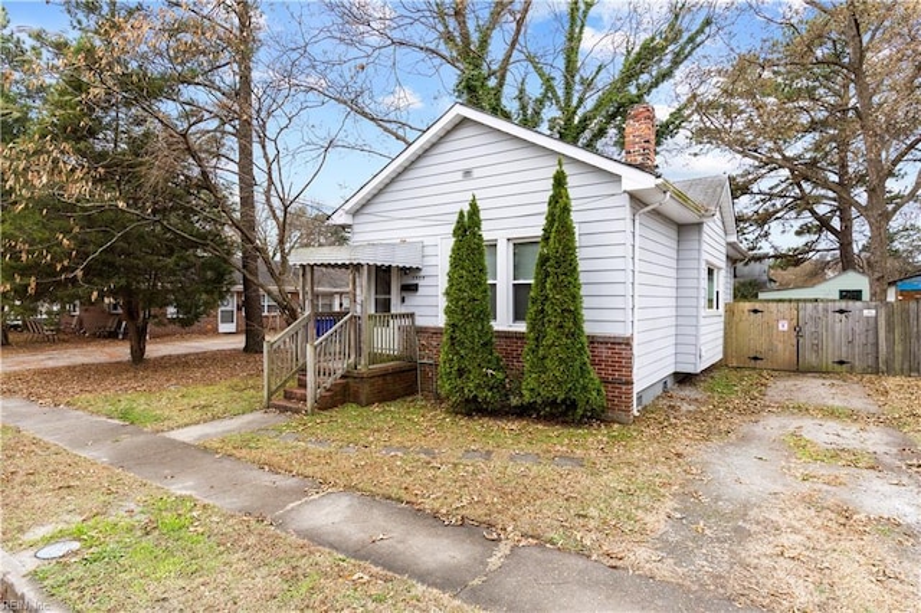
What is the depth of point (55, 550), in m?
3.652
